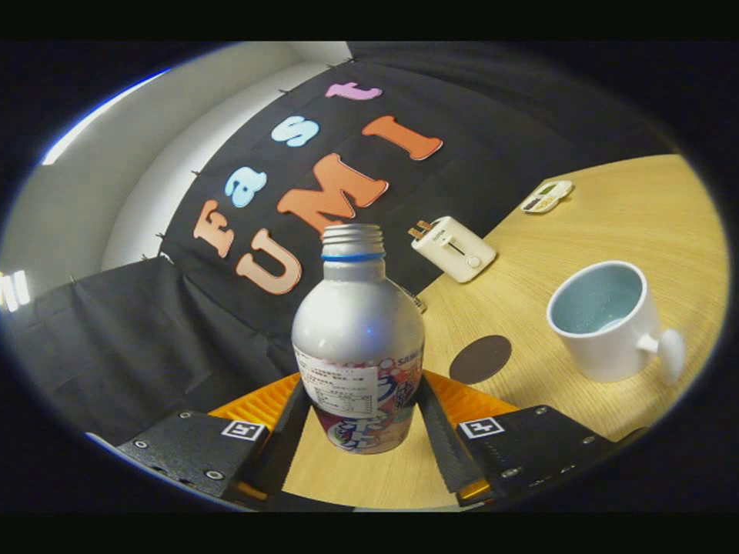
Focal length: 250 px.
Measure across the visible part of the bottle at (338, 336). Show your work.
Real size ≈ 5.8 cm
Endpoints: (292, 333), (423, 344)
Size in pixels = √((423 − 292)² + (344 − 333)²) = 131 px
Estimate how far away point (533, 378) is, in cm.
15.3
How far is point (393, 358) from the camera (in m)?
0.10
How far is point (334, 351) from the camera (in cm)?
9.6
